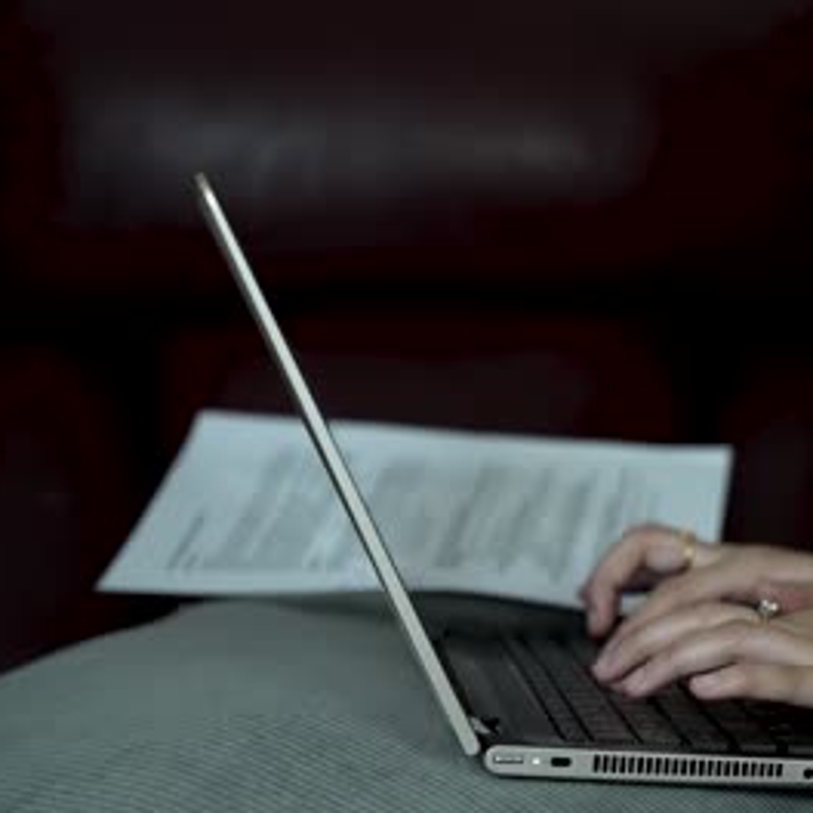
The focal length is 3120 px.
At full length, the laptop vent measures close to 62 millimetres.
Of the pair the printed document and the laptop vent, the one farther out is the printed document.
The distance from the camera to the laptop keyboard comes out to 1115 millimetres.
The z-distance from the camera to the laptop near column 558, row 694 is 1136 millimetres.
